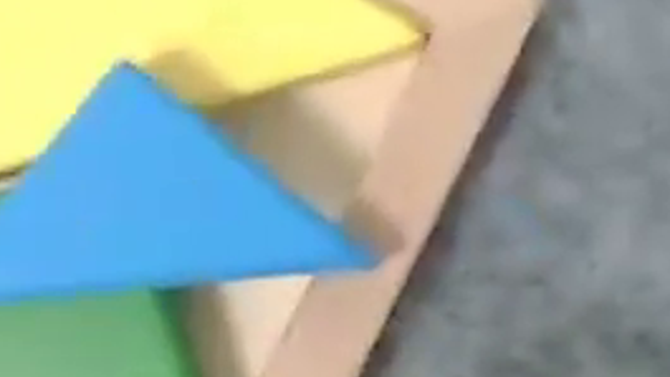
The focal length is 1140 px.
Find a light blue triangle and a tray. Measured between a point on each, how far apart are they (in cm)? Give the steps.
Light blue triangle: pixel (140, 203), depth ≈ 12.3 cm
Tray: pixel (461, 41), depth ≈ 13.3 cm
Difference in the image plane ≈ 4.0 cm
Depth difference = 13.3 - 12.3 = 1.0 cm
Distance = sqrt(difference in the image plane^2 + depth difference^2) = sqrt(4.0^2 + 1.0^2) = 4.1 cm
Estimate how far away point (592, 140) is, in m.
0.142
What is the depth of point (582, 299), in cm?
14.3
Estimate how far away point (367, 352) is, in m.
0.134
